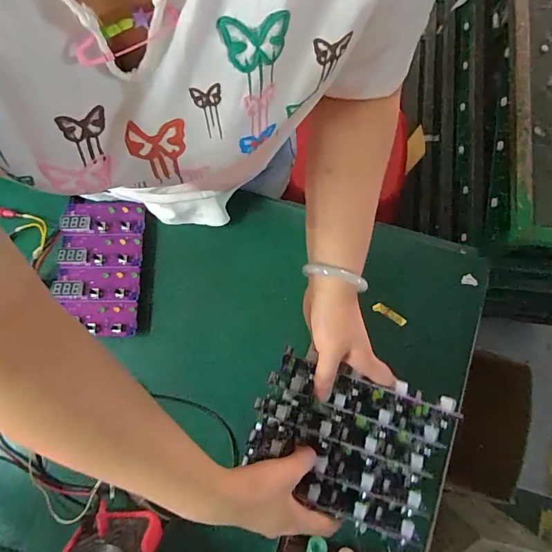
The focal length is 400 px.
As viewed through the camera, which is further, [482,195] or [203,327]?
[482,195]

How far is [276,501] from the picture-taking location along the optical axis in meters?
0.351

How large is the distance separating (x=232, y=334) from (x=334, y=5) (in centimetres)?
43.8

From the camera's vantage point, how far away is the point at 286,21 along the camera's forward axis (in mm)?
216

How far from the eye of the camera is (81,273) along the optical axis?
538 mm

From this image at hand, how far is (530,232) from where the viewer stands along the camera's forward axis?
548 mm

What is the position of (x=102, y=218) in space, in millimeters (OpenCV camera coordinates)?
(-244, -81, 558)

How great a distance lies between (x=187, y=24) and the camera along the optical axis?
21.4 cm

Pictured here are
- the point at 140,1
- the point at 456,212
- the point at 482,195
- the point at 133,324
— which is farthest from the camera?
the point at 456,212

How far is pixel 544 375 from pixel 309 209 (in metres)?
1.225

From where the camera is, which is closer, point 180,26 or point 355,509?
point 180,26

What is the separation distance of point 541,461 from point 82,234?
1.383 metres

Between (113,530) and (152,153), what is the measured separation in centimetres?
42.6

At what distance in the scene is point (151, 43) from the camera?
222 millimetres

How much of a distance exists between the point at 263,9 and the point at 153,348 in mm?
435

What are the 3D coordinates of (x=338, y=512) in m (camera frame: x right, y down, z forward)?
(0.062, 0.233, 0.392)

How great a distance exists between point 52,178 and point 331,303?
0.250m

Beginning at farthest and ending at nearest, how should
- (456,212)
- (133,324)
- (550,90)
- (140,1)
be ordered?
(456,212)
(550,90)
(133,324)
(140,1)

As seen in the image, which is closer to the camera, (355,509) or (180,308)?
(355,509)

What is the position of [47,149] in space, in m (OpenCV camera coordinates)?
(-0.141, -0.078, 0.246)

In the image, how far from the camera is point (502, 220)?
643 mm

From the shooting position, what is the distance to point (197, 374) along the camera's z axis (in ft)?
1.799

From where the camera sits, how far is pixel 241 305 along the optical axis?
592mm
